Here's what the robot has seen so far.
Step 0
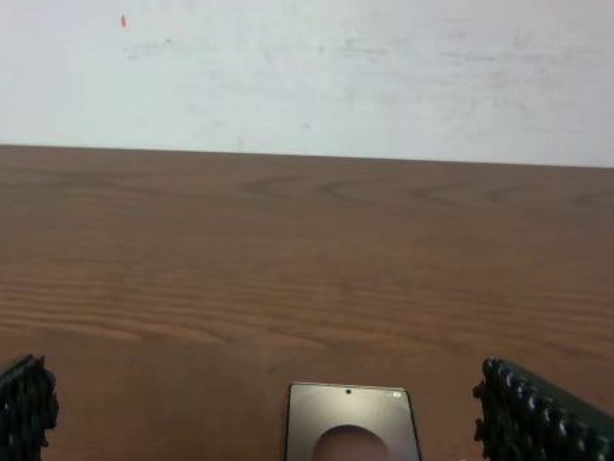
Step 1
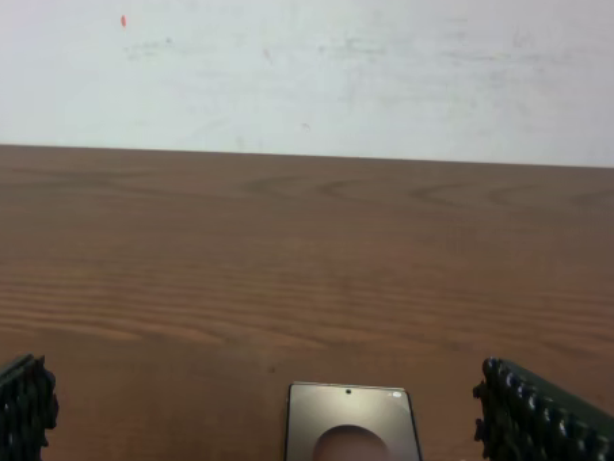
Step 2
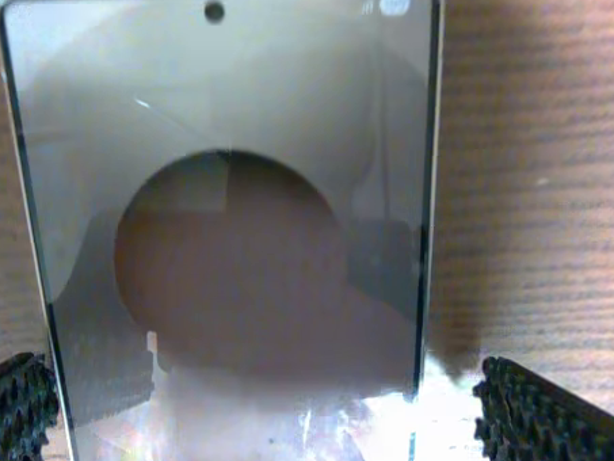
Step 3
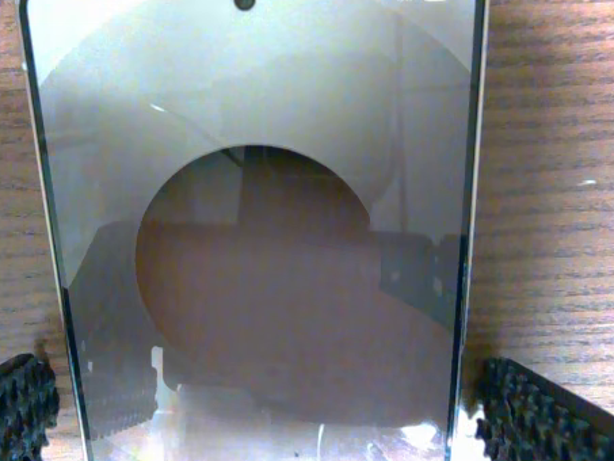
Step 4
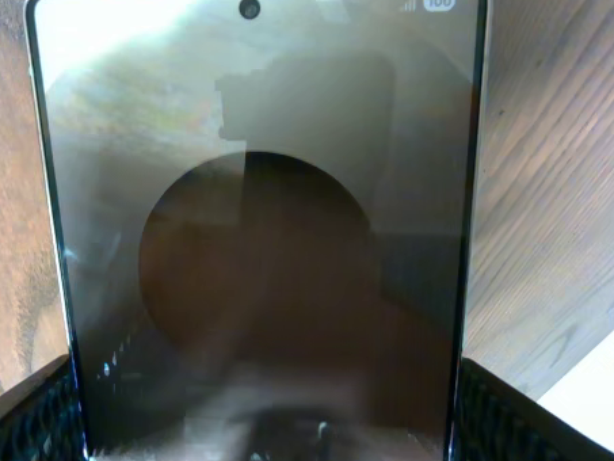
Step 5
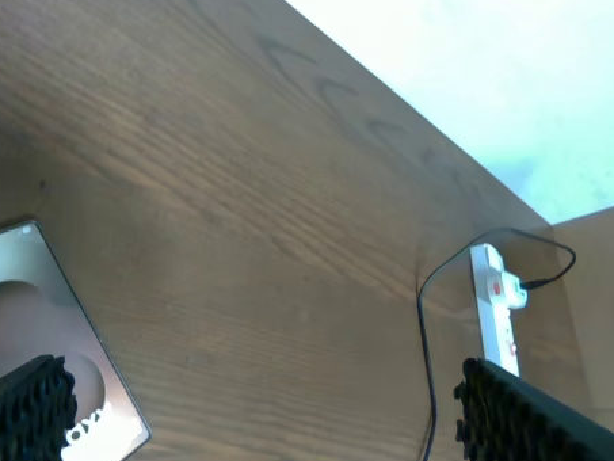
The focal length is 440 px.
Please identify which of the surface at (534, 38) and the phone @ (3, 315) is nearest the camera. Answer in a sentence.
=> In the comparison between the surface at (534, 38) and the phone @ (3, 315), the closer to the camera is the phone @ (3, 315).
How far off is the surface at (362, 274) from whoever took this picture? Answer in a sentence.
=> In this image, the depth of the surface at (362, 274) is roughly 517 mm.
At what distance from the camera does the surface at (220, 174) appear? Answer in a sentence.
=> Measured from the camera, the surface at (220, 174) is 407 mm away.
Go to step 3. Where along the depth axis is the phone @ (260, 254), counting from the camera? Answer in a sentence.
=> By my estimate, the phone @ (260, 254) is 82 mm from the camera.
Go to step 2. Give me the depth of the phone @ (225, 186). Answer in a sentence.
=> By my estimate, the phone @ (225, 186) is 80 mm from the camera.
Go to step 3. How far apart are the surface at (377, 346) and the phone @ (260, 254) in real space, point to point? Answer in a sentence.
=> The distance separating the surface at (377, 346) and the phone @ (260, 254) is roughly 29 mm.
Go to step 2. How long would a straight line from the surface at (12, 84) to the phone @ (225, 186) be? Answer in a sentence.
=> The direct distance between the surface at (12, 84) and the phone @ (225, 186) works out to 41 mm.
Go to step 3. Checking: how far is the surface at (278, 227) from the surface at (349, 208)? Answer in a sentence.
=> A straight line from the surface at (278, 227) to the surface at (349, 208) would be 13 mm long.
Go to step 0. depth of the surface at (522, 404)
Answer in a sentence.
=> The distance from the camera to the surface at (522, 404) is 85 mm.
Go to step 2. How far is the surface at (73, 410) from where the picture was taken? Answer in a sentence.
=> The depth of the surface at (73, 410) is 90 mm.
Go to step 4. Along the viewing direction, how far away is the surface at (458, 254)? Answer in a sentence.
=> Seen from the camera, the surface at (458, 254) lies at a depth of 82 mm.
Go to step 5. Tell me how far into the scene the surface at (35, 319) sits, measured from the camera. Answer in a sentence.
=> Seen from the camera, the surface at (35, 319) lies at a depth of 257 mm.
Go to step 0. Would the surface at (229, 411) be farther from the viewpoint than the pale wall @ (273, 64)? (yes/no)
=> no
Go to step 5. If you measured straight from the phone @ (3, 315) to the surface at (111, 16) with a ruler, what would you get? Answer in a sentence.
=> The real-world distance between the phone @ (3, 315) and the surface at (111, 16) is approximately 267 mm.
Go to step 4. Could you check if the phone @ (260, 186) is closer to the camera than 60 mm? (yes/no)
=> no
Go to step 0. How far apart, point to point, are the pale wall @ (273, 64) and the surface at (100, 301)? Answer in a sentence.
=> The vector from the pale wall @ (273, 64) to the surface at (100, 301) has a length of 356 mm.
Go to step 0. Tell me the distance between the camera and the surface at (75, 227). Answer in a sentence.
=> The estimated depth of the surface at (75, 227) from the camera is 424 mm.
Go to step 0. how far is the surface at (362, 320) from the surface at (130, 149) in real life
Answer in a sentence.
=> A straight line from the surface at (130, 149) to the surface at (362, 320) would be 417 mm long.
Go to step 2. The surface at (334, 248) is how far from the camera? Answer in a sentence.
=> The camera is separated from the surface at (334, 248) by 84 mm.
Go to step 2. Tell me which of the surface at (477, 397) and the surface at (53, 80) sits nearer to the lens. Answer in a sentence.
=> In the depth comparison of the surface at (477, 397) and the surface at (53, 80), the closer one is the surface at (53, 80).
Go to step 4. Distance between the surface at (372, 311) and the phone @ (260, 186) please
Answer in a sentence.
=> A string stretched from the surface at (372, 311) to the phone @ (260, 186) would measure 31 mm.
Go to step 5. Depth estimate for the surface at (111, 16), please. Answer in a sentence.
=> By my estimate, the surface at (111, 16) is 370 mm from the camera.
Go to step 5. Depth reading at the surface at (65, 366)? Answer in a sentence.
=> The surface at (65, 366) has a depth from the camera of 262 mm.
